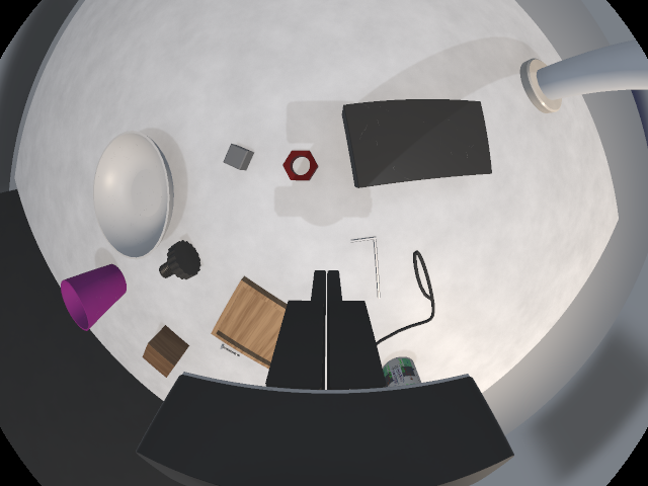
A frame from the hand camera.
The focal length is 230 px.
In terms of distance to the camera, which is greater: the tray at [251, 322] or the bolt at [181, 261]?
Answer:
The tray
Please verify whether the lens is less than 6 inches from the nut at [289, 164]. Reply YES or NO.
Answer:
NO
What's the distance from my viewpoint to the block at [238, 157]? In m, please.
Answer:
0.223 meters
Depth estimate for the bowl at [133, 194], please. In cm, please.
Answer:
25.4 centimeters
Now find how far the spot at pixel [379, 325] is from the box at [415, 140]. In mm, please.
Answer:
236 millimeters
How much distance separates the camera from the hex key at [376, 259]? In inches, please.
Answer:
10.6 inches
